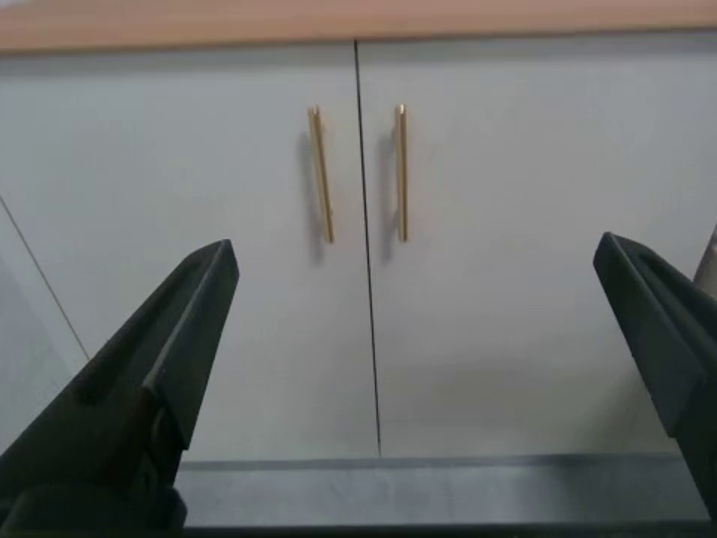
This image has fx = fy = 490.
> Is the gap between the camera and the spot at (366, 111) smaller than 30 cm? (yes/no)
No
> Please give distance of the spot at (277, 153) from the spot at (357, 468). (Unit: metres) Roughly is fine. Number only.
0.69
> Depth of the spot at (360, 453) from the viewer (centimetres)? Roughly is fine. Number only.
85
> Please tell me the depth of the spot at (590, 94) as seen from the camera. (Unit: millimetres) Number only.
461
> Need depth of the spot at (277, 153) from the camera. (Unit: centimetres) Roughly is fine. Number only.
50
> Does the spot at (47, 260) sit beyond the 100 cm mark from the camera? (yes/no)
No
